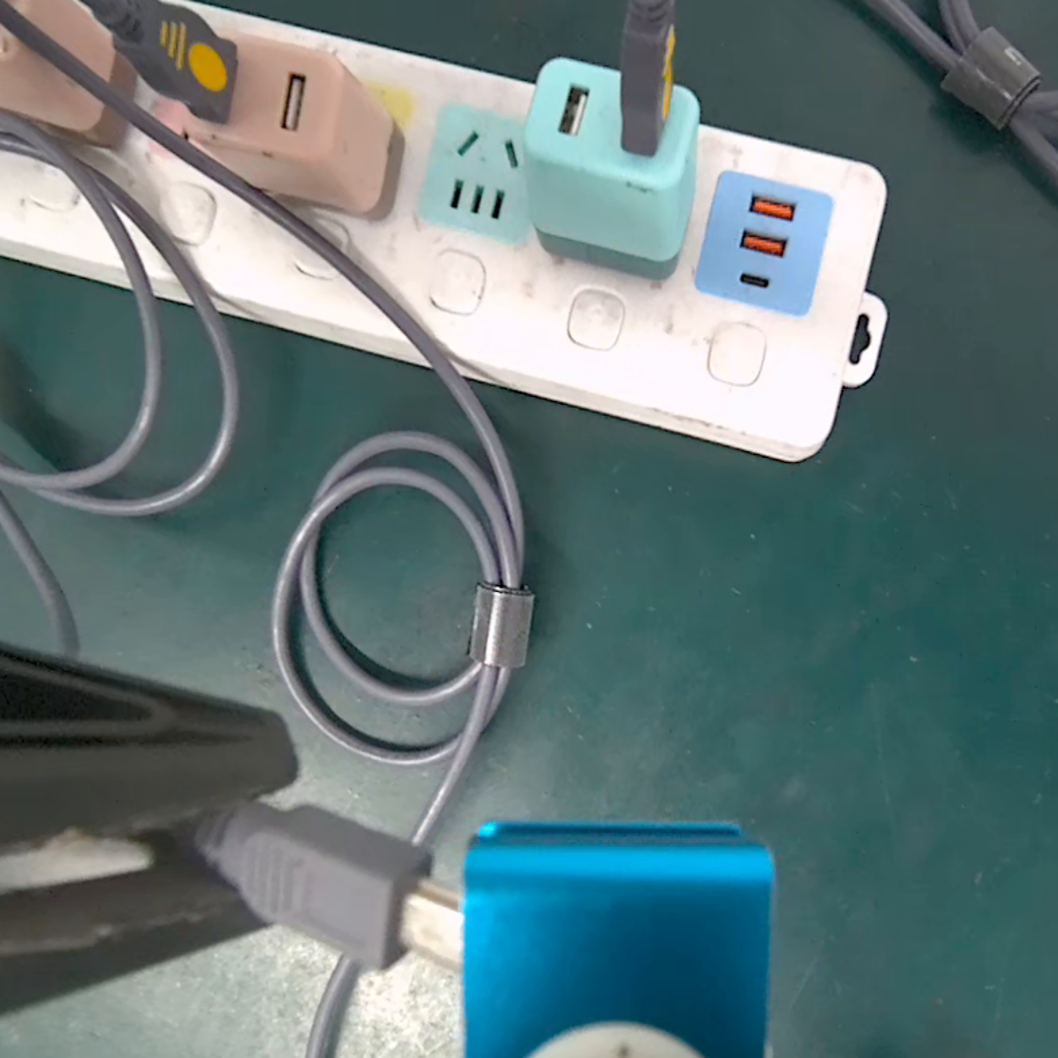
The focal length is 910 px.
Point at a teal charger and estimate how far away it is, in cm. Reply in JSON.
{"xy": [607, 195], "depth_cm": 22.7}
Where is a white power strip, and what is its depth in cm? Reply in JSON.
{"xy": [661, 354], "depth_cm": 26.6}
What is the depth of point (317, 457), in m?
0.301
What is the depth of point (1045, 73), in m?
0.291
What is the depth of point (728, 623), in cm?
29.1
